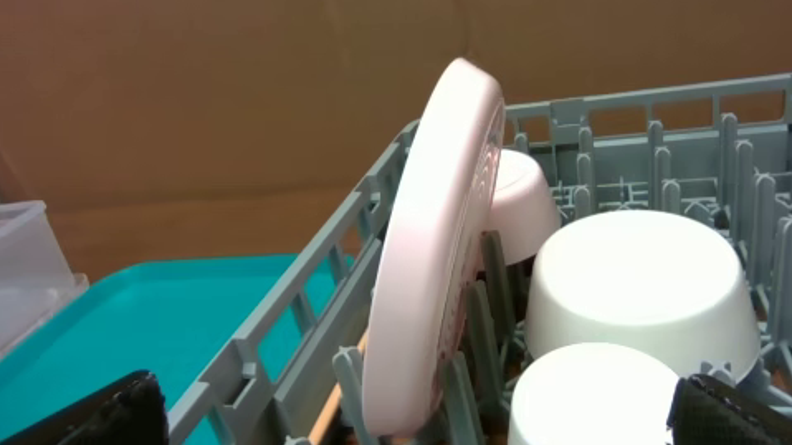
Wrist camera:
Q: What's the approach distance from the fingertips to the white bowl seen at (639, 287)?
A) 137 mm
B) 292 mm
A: A) 137 mm
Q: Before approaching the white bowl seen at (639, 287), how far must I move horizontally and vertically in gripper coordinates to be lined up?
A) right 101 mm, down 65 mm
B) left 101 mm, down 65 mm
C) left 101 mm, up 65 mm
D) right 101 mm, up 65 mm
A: A) right 101 mm, down 65 mm
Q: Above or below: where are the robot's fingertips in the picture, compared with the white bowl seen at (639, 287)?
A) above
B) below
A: B) below
